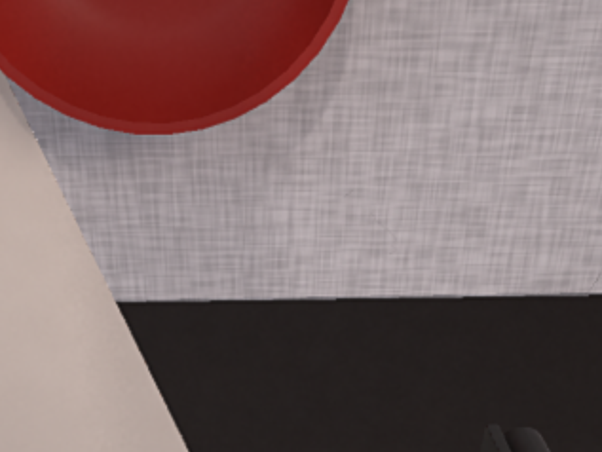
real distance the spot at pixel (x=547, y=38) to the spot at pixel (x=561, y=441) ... 51.3 centimeters.
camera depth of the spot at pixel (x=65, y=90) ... 19.5 centimeters.
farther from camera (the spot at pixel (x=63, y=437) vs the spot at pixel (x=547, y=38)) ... The spot at pixel (x=63, y=437).
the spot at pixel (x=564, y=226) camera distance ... 25.0 centimeters.
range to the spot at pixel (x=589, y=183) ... 24.5 centimeters.
